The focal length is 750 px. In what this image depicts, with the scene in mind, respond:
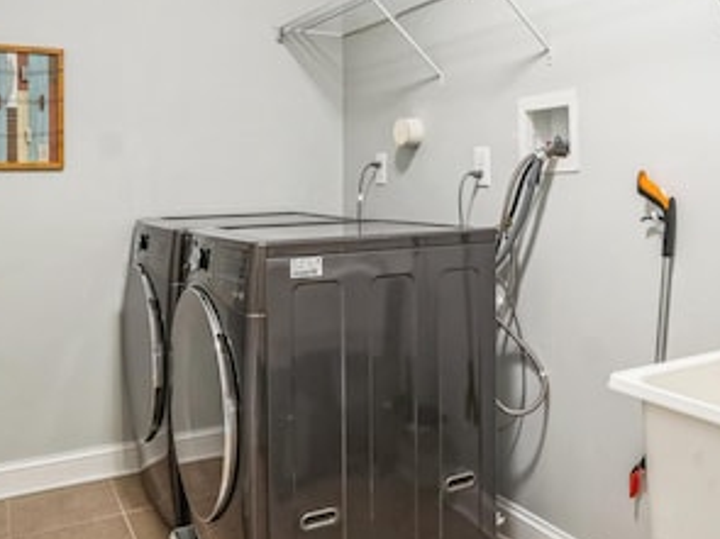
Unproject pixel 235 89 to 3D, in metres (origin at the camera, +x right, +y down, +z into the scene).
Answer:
(-0.53, -0.79, 3.26)

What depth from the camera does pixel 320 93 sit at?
11.2 ft

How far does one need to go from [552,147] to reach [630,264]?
422 mm

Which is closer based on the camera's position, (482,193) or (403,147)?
(482,193)

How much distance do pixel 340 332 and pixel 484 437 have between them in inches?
23.0

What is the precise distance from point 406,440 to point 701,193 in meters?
0.99

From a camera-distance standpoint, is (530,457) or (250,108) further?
(250,108)

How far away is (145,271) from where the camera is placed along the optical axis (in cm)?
280

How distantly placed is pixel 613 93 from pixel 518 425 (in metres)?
1.10

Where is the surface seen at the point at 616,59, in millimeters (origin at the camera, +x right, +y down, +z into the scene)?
(690, -563, 1913)

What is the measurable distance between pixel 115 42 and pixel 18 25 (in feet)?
1.13

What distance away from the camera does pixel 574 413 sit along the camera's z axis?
2186 millimetres

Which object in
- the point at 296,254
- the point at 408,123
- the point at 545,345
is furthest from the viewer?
the point at 408,123

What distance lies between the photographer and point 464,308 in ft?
6.95

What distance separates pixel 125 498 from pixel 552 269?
1.82m

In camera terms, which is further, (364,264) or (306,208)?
(306,208)

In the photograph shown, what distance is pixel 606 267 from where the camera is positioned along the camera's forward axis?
202 centimetres

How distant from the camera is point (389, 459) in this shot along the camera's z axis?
6.68 ft

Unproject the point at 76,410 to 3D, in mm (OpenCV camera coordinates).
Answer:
(-1086, 531, 3159)

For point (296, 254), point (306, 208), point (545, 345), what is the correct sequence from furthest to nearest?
point (306, 208)
point (545, 345)
point (296, 254)

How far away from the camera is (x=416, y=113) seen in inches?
113

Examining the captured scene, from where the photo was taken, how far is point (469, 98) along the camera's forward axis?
8.31ft

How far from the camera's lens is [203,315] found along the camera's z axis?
6.86 ft
